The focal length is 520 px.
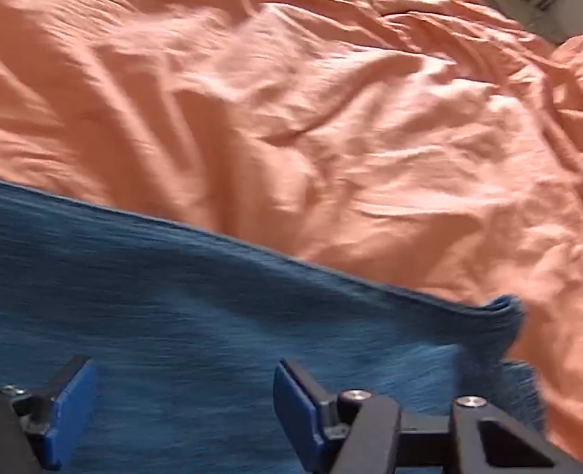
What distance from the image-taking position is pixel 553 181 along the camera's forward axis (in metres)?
0.464

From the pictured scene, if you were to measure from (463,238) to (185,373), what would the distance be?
0.220 metres

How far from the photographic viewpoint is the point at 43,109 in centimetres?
27.4

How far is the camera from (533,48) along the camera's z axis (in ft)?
2.412

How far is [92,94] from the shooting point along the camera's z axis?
283 mm

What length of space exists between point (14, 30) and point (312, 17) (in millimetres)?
276

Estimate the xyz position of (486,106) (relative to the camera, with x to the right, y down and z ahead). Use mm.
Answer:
(209, -133, 509)

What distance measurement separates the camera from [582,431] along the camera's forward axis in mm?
294

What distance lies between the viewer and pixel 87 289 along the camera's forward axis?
0.705ft

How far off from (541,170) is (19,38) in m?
0.469

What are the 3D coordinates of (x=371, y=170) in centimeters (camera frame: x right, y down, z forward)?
(5.8, -4.6, 36.4)

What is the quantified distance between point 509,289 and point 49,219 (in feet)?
0.971

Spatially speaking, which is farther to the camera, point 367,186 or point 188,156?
point 367,186

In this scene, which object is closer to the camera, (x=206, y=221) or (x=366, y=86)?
(x=206, y=221)

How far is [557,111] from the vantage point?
1.873ft

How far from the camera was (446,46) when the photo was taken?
583 mm

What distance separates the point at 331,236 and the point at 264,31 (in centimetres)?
19.5

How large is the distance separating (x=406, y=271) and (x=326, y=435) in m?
0.231

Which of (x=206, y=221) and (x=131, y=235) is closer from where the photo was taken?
(x=131, y=235)

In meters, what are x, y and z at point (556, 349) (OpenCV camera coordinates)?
(0.190, 0.076, 0.327)

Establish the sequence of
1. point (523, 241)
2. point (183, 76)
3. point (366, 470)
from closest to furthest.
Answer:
1. point (366, 470)
2. point (183, 76)
3. point (523, 241)

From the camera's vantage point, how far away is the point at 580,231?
43.2cm

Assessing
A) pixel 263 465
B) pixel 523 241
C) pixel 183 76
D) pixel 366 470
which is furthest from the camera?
pixel 523 241
